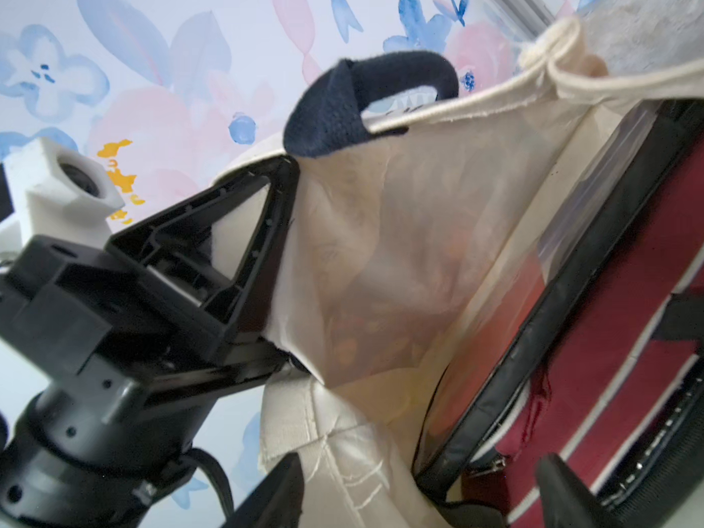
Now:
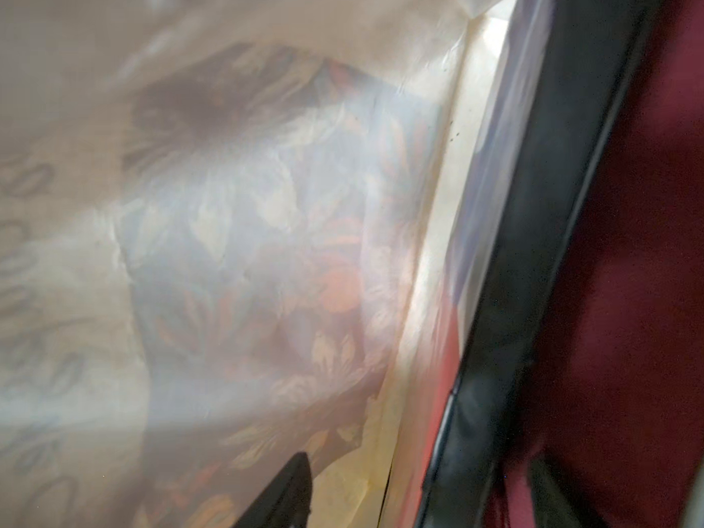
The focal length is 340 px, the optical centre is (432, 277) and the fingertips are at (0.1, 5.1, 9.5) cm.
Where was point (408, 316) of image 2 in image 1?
[482, 284]
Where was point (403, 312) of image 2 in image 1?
[481, 279]
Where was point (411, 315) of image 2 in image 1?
[484, 284]
